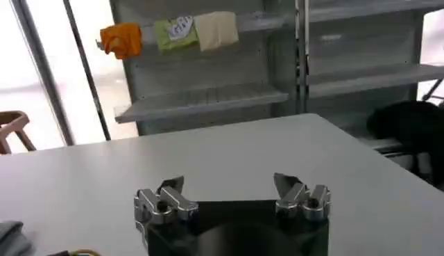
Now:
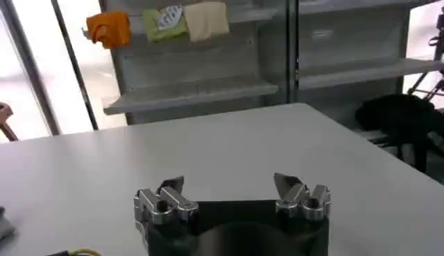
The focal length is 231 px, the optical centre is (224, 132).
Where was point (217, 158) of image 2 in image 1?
[228, 171]
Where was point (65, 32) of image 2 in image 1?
[79, 42]
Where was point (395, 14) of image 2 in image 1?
[408, 20]
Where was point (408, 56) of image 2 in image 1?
[422, 62]
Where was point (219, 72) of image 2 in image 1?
[229, 80]
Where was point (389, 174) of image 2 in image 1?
[407, 190]
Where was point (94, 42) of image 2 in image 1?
[107, 52]
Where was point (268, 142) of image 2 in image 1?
[279, 154]
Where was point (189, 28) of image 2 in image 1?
[199, 37]
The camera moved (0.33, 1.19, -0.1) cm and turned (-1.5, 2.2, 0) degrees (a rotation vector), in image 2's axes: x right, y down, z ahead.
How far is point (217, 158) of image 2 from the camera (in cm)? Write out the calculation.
Match in image 1: (228, 171)
Lens distortion: small
Without the rotation = (228, 171) rotated by (1.5, -2.2, 0) degrees = (219, 165)
Disparity in y = 165 - 158 = 7 px, too small to triangulate
Depth ~ 41.8 cm
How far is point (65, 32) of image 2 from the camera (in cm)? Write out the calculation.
Match in image 1: (79, 42)
Lens distortion: small
Without the rotation = (79, 42) rotated by (1.5, -2.2, 0) degrees = (65, 33)
Disparity in y = 33 - 32 = 1 px, too small to triangulate
Depth ~ 94.8 cm
